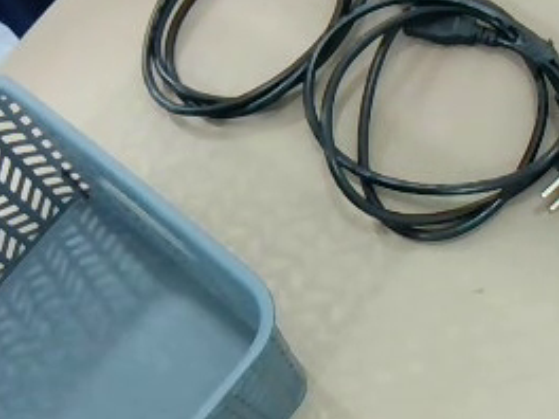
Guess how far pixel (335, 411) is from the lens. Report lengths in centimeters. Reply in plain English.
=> The distance between the lens and pixel (335, 411) is 40.3 centimeters.
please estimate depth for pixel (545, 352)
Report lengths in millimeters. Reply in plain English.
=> The camera is separated from pixel (545, 352) by 389 millimeters.
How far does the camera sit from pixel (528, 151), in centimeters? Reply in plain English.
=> In camera coordinates, pixel (528, 151) has a depth of 42.8 centimeters.
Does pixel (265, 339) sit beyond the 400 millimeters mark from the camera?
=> no
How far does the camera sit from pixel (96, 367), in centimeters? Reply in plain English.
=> Measured from the camera, pixel (96, 367) is 44.5 centimeters away.
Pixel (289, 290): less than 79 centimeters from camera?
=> yes
